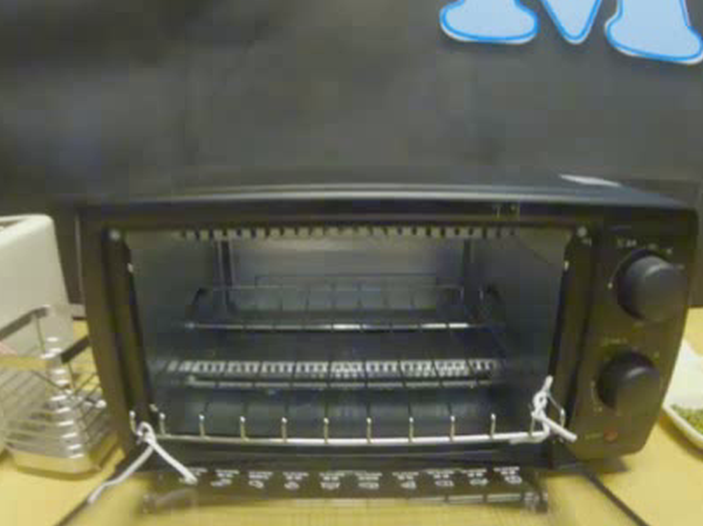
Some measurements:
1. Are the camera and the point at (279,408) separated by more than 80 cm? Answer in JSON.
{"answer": false}
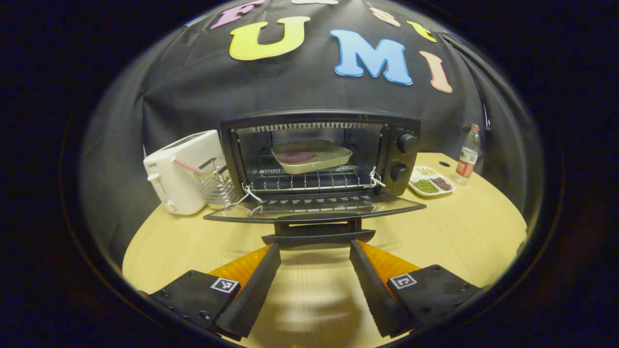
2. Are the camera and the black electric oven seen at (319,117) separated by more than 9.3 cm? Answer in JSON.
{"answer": true}
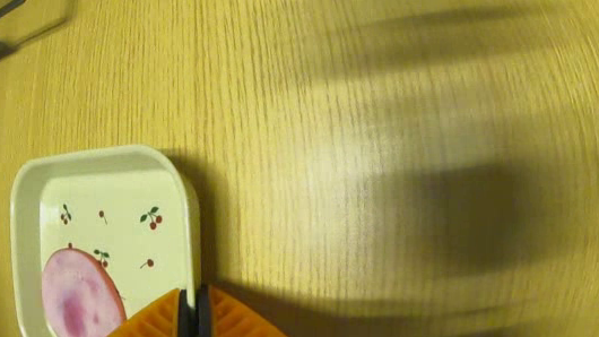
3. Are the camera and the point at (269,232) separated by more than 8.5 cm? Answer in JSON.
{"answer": true}
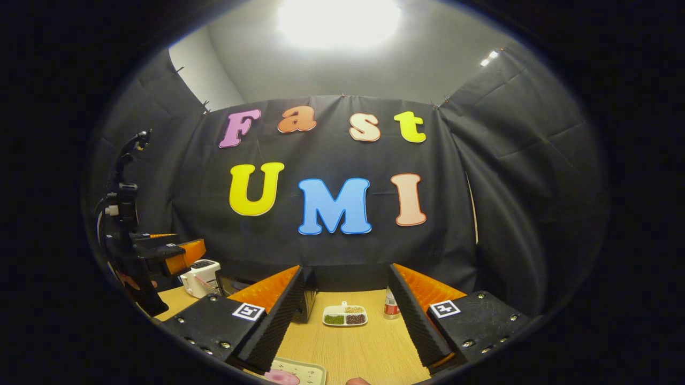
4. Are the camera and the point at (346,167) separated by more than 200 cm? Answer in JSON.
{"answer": false}
